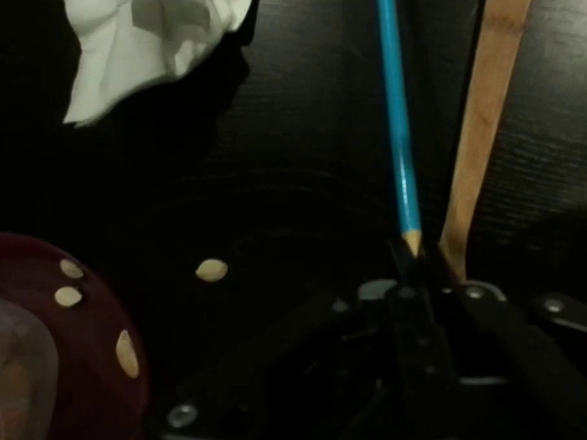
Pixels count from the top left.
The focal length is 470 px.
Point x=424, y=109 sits 0.24 m from the camera.
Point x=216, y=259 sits 0.28 m from the camera.
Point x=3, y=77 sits 0.31 m from the camera.
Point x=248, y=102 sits 0.27 m from the camera.
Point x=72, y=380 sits 0.29 m from the camera.
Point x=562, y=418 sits 0.07 m from the camera.
